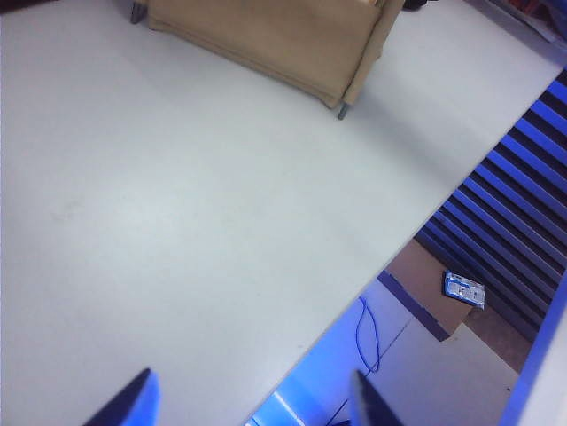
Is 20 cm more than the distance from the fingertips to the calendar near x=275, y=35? no
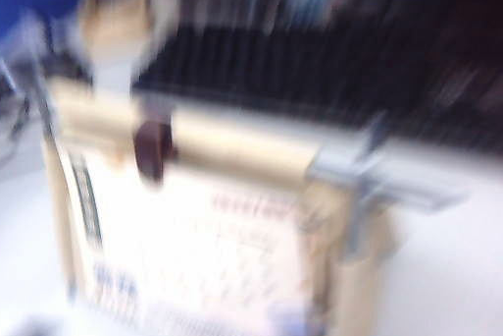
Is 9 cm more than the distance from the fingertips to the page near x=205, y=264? no
